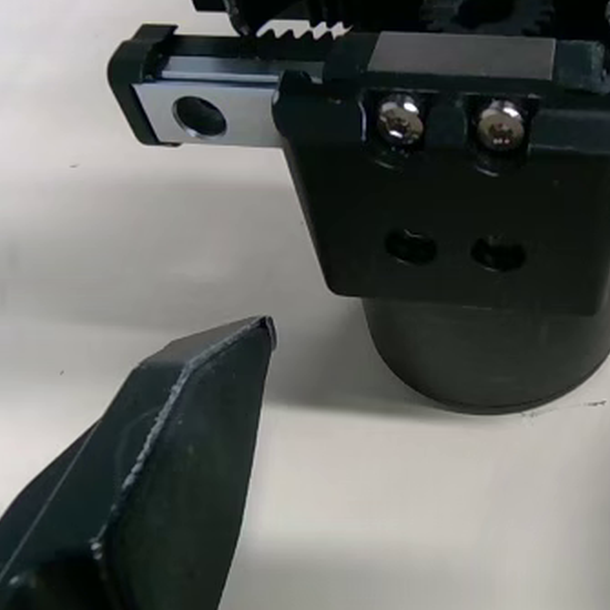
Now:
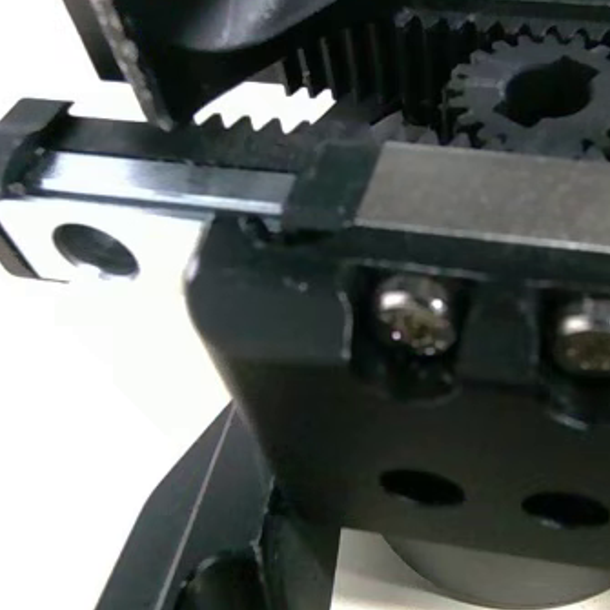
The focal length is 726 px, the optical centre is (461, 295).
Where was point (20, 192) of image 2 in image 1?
[152, 79]
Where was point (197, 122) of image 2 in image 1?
[259, 35]
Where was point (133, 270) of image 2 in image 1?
[223, 129]
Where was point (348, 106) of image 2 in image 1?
[356, 32]
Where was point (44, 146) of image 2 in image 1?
[162, 53]
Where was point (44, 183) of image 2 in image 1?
[166, 73]
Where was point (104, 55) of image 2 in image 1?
out of view
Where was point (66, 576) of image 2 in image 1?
hidden
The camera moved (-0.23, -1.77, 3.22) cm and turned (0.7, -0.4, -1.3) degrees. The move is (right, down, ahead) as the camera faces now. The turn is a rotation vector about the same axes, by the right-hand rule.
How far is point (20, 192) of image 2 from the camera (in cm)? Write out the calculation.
Match in image 1: (152, 79)
Lens distortion: small
With the camera's turn undone = (152, 79) rotated by (-0.7, 0.4, 1.3) degrees = (164, 82)
Parallax in x = 164 - 20 = 144 px
Pixels from centre = 164 - 461 = -297 px
Depth = (focal length × move right - pixels from centre × move ahead) / parallax = (726 × (-0.23) - (-297) × 3.22) / 144 = (-166.98 - (-956.34)) / 144 = 789.36 / 144 = 5.5 cm
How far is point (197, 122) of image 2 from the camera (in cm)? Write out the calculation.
Match in image 1: (259, 35)
Lens distortion: small
With the camera's turn undone = (259, 35) rotated by (-0.7, 0.4, 1.3) degrees = (271, 41)
Parallax in y = 41 - 122 = -81 px
Pixels from centre = 41 - 295 = -254 px
Depth = (focal length × move down - pixels from centre × move ahead) / parallax = (726 × (-1.77) - (-254) × 3.22) / (-81) = (-1285.02 - (-817.88)) / (-81) = -467.14 / (-81) = 5.8 cm
